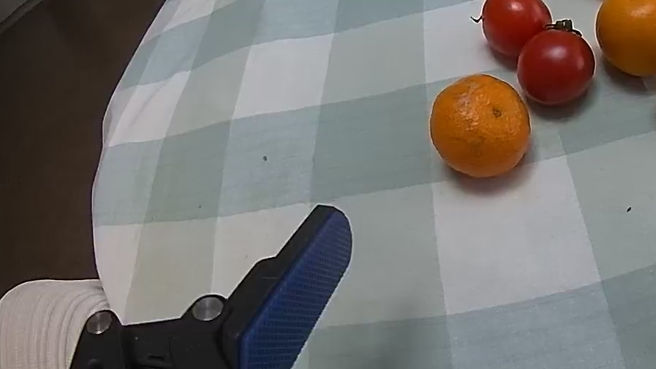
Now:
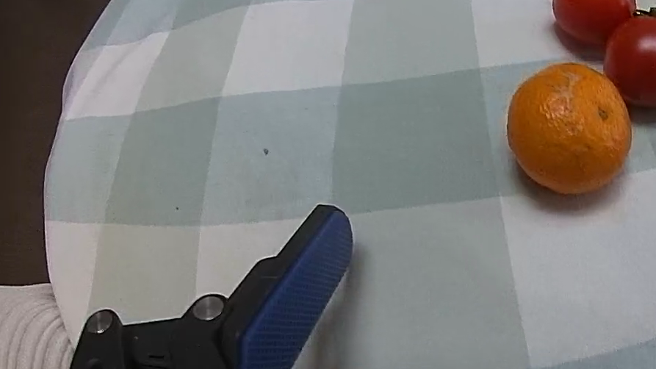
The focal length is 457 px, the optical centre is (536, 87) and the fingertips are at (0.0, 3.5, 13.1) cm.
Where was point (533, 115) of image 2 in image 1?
[441, 116]
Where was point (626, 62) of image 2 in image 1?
[532, 70]
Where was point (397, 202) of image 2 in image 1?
[358, 192]
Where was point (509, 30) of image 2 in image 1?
[451, 50]
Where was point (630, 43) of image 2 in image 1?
[536, 53]
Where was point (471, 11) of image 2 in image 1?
[423, 37]
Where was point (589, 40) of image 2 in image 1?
[510, 53]
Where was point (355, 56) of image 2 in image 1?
[332, 81]
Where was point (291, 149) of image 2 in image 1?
[283, 156]
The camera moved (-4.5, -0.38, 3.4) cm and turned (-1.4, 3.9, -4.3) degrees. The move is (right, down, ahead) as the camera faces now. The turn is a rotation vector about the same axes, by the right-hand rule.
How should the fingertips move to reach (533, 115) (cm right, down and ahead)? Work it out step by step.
In image 1: (441, 116)
Lens distortion: small
With the camera's turn undone = (441, 116) rotated by (1.4, -3.9, 4.3) degrees = (407, 97)
Shift in x = 407 - 533 = -126 px
Pixels from centre = 407 - 536 = -129 px
Depth = (focal length * move right - pixels from centre * move ahead) / shift = (457 * (-4.5) - (-129) * 3.4) / (-126) = (-2056.5 - (-438.6)) / (-126) = -1617.9 / (-126) = 12.8 cm
Right of the camera = (x - centre x) * depth / focal length = (533 - 536) * 12.8 / 457 = -0.1 cm
Down from the camera = (y - centre y) * depth / focal length = (115 - 87) * 12.8 / 457 = 0.8 cm
Offset = (right, down, depth) - fingertips = (-0.1, 0.8, 12.8) - (0.0, 3.5, 13.1) = (-0.1, -2.7, -0.3) cm
Between the fingers? no
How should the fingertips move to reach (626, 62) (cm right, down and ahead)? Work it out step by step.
In image 1: (532, 70)
Lens distortion: small
With the camera's turn undone = (532, 70) rotated by (1.4, -3.9, 4.3) degrees = (503, 57)
Shift in x = 503 - 626 = -123 px
Pixels from centre = 503 - 536 = -33 px
Depth = (focal length * move right - pixels from centre * move ahead) / shift = (457 * (-4.5) - (-33) * 3.4) / (-123) = (-2056.5 - (-112.2)) / (-123) = -1944.3 / (-123) = 15.8 cm
Right of the camera = (x - centre x) * depth / focal length = (626 - 536) * 15.8 / 457 = 3.1 cm
Down from the camera = (y - centre y) * depth / focal length = (62 - 87) * 15.8 / 457 = -0.9 cm
Offset = (right, down, depth) - fingertips = (3.1, -0.9, 15.8) - (0.0, 3.5, 13.1) = (3.1, -4.4, 2.7) cm
Between the fingers? no
